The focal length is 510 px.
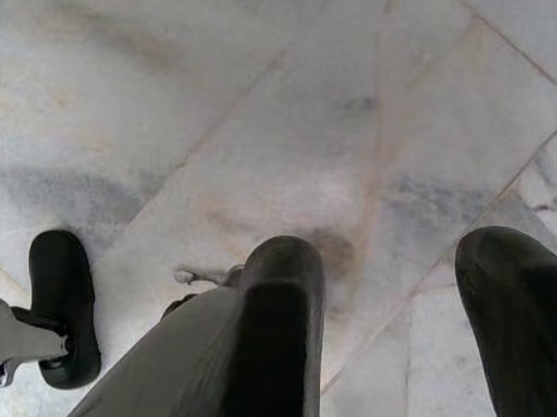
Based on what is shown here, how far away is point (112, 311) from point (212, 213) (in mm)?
169

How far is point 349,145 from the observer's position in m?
0.607

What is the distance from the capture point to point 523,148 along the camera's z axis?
0.594 metres

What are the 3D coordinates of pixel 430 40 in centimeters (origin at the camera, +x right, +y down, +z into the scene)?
(18.2, -20.1, 60.2)

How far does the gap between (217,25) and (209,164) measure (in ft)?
0.542

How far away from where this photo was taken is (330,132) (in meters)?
0.609

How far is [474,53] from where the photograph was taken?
1.963 ft

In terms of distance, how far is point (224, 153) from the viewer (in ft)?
2.031

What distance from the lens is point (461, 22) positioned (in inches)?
23.70

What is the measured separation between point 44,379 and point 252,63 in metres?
0.445

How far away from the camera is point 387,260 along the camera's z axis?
60.6 centimetres

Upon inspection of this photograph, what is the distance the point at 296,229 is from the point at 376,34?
252 mm

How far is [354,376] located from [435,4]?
1.515 feet

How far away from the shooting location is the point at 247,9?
0.624 metres

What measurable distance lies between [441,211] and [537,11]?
27.0cm

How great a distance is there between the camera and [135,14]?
2.089 ft

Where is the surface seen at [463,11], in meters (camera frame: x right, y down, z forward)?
(0.223, -0.237, 0.604)

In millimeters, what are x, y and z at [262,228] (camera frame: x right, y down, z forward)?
(-18, 24, 617)
